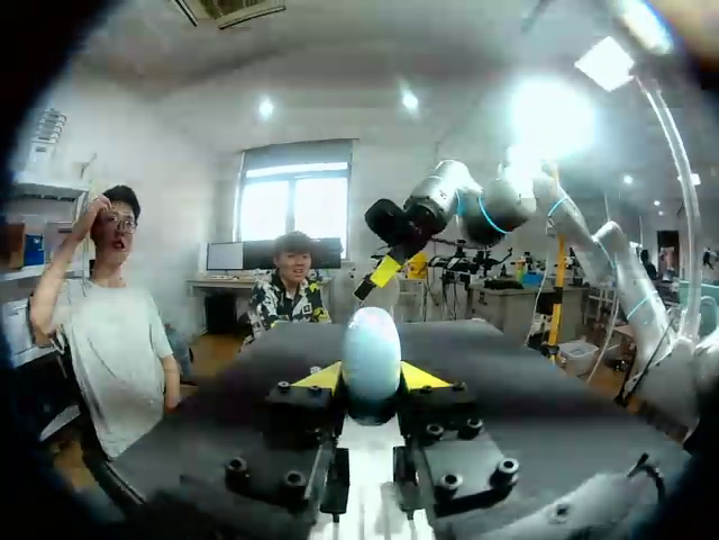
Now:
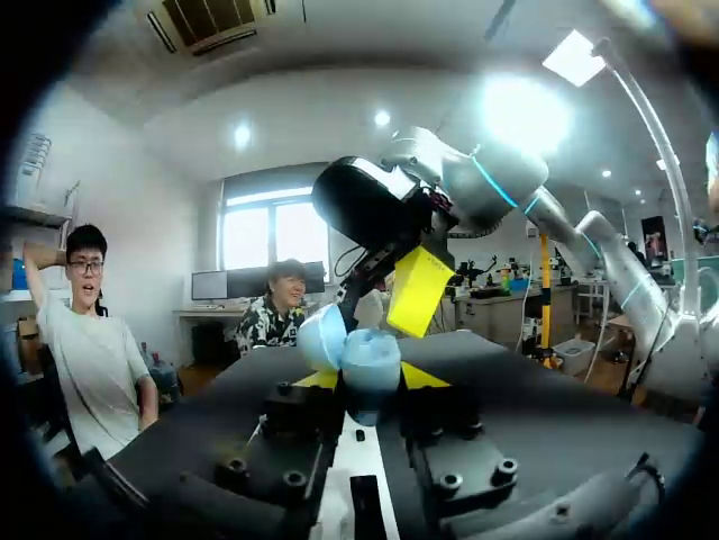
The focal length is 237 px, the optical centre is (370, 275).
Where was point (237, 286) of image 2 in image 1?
[253, 258]
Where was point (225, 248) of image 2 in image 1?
[242, 218]
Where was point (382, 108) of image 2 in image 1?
[410, 91]
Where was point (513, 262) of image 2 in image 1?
[528, 256]
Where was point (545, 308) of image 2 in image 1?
[556, 306]
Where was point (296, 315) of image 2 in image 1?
[309, 291]
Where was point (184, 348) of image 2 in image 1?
[197, 317]
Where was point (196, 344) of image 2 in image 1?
[208, 314]
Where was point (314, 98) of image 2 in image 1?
[340, 76]
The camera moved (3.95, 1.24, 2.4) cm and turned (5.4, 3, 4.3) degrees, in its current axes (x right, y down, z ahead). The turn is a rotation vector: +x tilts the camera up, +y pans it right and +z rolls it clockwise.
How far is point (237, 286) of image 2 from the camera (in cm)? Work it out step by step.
Same point in image 1: (253, 258)
Lens distortion: too large to triangulate
Estimated depth ≈ 232.1 cm
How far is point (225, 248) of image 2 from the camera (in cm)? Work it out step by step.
Same point in image 1: (242, 218)
Lens distortion: too large to triangulate
Estimated depth ≈ 274.4 cm
